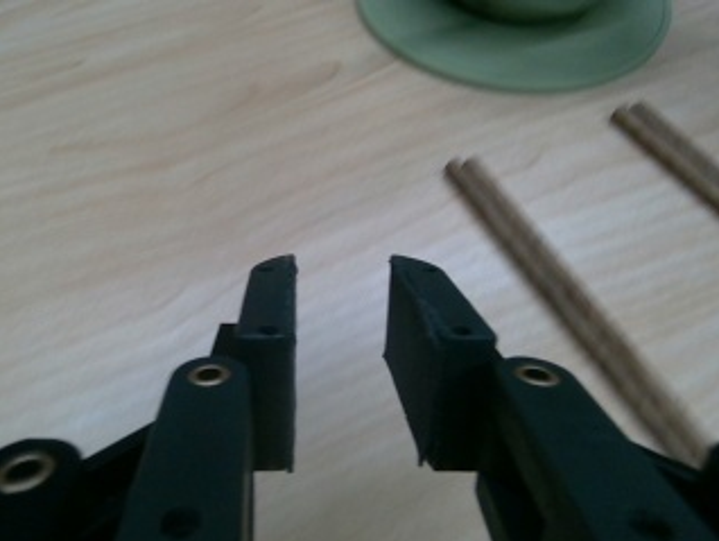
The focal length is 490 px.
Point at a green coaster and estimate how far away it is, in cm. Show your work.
Location: (561, 55)
Edge pixels: (387, 46), (656, 46)
Span in pixels = 656 - 387 = 269 px
True span ≈ 12.9 cm
Distance = focal length · true span / span in pixels = 490 · 12.9 / 269 = 23.5 cm
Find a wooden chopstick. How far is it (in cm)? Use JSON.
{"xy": [602, 340], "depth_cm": 15.9}
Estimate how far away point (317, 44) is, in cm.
25.1
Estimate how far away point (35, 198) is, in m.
0.207
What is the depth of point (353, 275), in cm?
18.1
